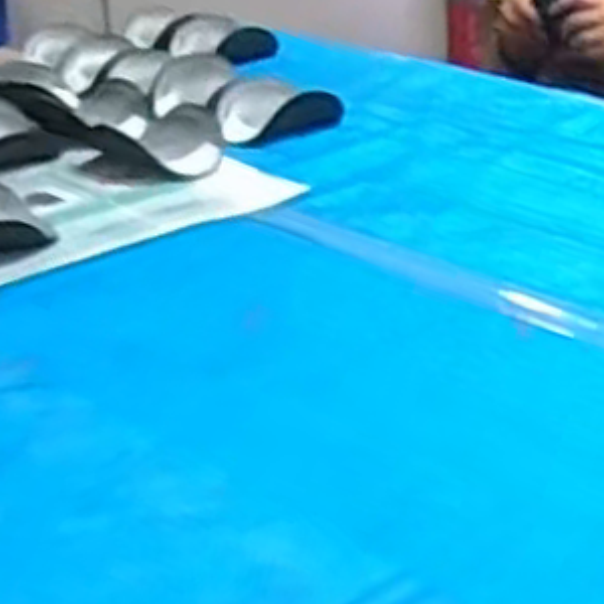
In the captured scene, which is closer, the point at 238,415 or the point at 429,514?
the point at 429,514

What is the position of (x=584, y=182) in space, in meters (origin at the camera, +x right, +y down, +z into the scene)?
(0.266, -0.113, 1.332)

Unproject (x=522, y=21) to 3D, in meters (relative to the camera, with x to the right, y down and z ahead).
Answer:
(0.283, -0.361, 1.816)

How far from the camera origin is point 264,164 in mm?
1429

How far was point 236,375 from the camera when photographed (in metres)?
0.998

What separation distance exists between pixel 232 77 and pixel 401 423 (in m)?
0.802

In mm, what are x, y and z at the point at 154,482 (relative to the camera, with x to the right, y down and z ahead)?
(-90, 109, 876)

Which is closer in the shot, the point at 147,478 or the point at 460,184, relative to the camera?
the point at 147,478

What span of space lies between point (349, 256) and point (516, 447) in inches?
13.44

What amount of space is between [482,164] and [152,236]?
0.340 m

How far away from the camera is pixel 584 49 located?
169.3 cm

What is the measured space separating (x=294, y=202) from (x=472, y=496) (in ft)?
1.767

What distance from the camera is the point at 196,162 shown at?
1.421 metres

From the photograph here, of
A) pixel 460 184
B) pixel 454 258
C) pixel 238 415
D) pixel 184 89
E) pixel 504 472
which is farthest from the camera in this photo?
pixel 184 89

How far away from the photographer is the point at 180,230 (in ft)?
4.199

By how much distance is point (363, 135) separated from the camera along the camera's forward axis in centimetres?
148.5

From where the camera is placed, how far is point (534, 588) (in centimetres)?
74.0

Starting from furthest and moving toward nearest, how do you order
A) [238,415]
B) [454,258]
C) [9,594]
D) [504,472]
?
[454,258] → [238,415] → [504,472] → [9,594]

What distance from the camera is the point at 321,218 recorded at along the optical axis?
1.282m

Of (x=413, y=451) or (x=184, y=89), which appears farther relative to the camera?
(x=184, y=89)

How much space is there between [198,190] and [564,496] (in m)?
0.639

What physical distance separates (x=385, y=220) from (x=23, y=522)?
52.6cm

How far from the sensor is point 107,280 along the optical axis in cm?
116.6
